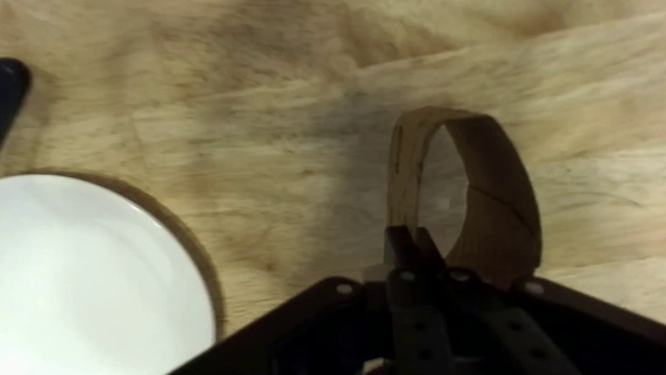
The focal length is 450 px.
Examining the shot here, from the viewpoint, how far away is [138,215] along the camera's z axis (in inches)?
9.66

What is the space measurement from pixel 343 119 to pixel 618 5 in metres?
0.137

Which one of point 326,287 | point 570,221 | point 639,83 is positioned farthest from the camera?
point 570,221

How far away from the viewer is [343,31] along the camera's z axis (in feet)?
0.733

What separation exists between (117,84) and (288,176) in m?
0.102

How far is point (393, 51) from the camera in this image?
22.5 cm

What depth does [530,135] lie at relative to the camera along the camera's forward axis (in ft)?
0.762

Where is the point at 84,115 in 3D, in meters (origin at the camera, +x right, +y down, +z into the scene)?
(-0.134, -0.039, 0.244)

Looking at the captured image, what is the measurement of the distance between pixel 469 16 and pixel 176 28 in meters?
0.143

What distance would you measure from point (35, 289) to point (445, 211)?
0.801ft

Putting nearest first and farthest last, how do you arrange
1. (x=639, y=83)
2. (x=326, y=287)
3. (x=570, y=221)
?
(x=326, y=287) < (x=639, y=83) < (x=570, y=221)

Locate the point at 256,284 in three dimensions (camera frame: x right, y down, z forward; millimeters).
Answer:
(-45, 58, 267)

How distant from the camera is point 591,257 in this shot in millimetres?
249

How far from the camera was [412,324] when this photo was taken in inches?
3.83

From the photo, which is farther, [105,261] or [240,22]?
[105,261]

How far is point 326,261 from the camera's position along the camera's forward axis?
26.0 cm

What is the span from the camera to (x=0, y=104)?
231 millimetres

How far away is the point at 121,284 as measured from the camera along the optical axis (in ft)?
0.861

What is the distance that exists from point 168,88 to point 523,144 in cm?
18.6

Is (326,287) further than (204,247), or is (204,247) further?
(204,247)

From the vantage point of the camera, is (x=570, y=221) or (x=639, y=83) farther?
(x=570, y=221)

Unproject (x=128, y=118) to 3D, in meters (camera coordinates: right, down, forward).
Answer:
(-0.110, -0.037, 0.243)

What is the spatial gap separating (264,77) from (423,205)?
0.108 m
